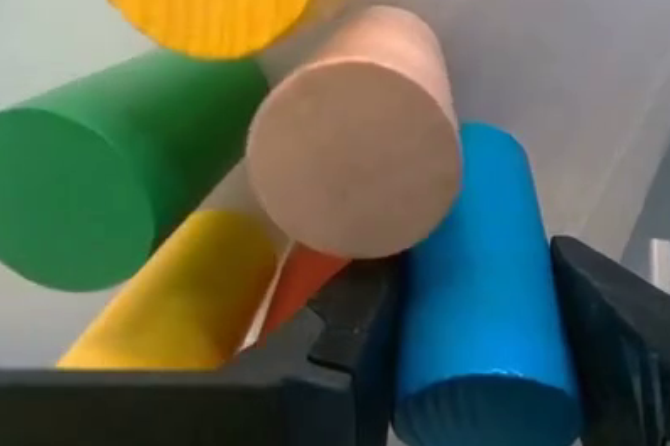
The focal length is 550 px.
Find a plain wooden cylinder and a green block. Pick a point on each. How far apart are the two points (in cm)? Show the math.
Plain wooden cylinder: pixel (355, 152), depth ≈ 7.6 cm
Green block: pixel (88, 166), depth ≈ 7.6 cm
Offset in the image plane ≈ 3.8 cm
Depth offset = 7.6 - 7.6 = 0.0 cm
Distance = √(offset in the image plane² + depth offset²) = √(3.8² + 0.0²) = 3.8 cm
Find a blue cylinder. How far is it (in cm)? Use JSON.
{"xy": [486, 407], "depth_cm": 7.6}
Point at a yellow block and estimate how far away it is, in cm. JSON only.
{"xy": [174, 321], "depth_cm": 10.5}
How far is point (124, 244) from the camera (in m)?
0.08
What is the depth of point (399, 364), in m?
0.08
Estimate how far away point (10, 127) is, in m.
0.07
